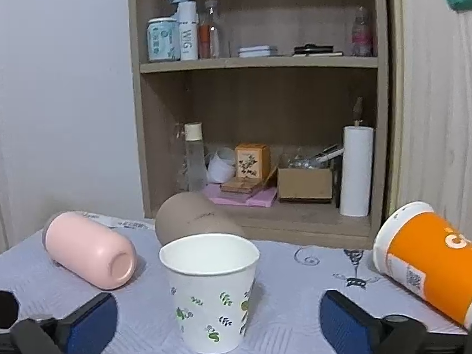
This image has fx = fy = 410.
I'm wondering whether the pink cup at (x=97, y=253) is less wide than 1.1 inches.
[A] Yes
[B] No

[B]

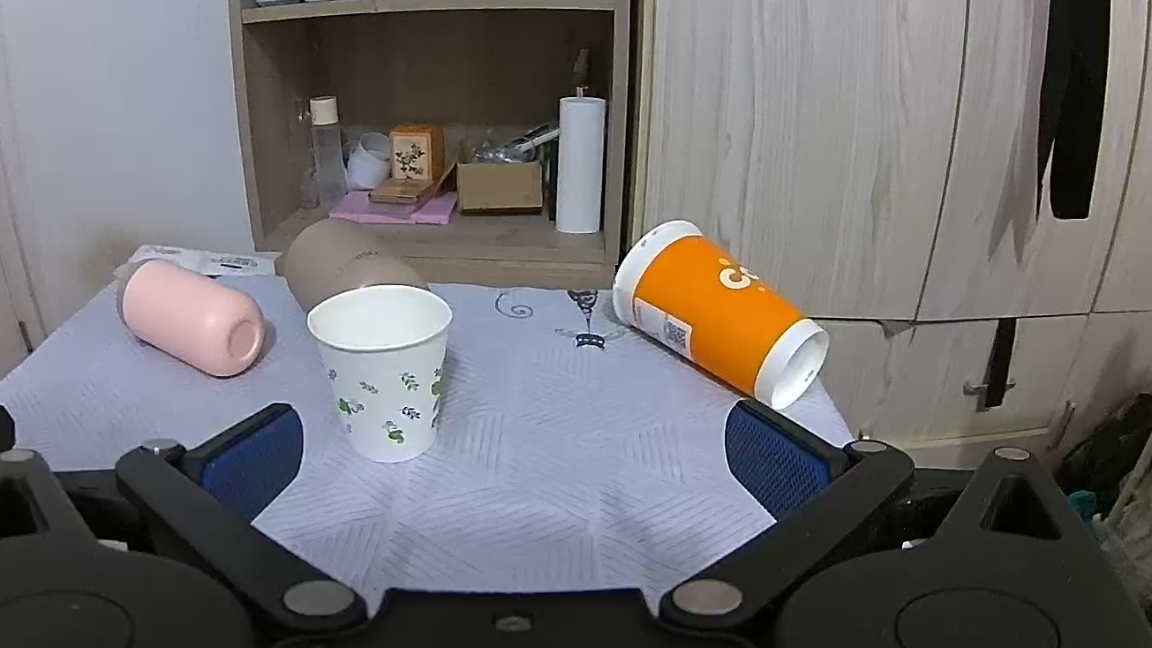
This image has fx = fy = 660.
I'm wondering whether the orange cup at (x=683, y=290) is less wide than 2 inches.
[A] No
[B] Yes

[A]

